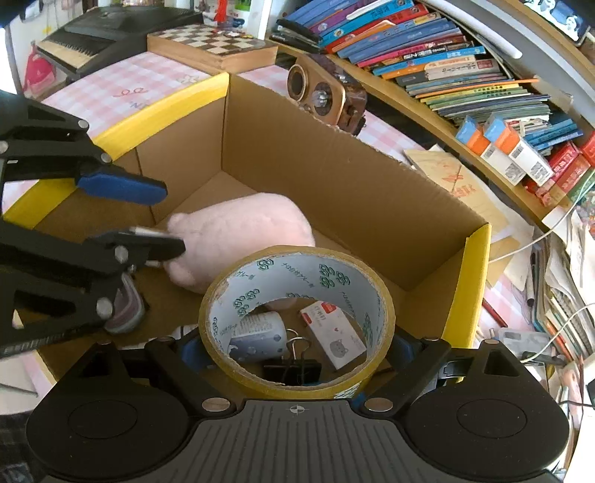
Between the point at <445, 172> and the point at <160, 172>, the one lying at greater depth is the point at <445, 172>.
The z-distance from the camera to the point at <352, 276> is 13.0 cm.
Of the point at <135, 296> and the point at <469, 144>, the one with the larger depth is the point at <469, 144>.
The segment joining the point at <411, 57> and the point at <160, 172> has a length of 47.4 cm.
